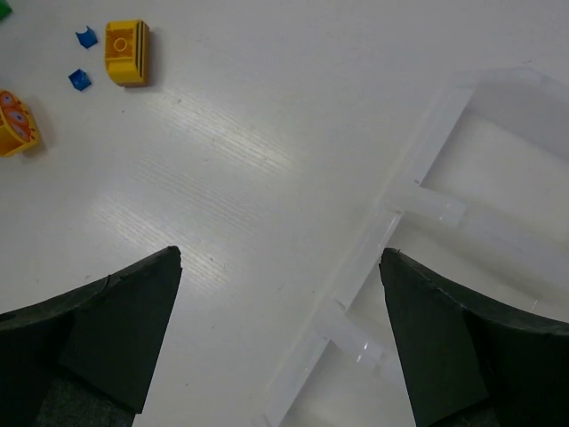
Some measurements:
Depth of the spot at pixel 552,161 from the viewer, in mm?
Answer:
317 mm
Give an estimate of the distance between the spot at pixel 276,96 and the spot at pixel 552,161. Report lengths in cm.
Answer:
26.6 cm
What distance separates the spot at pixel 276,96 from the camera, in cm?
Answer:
35.1 cm
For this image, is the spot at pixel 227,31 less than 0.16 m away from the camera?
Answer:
no
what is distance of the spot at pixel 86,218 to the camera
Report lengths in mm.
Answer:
369 mm
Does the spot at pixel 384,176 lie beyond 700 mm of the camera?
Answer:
no
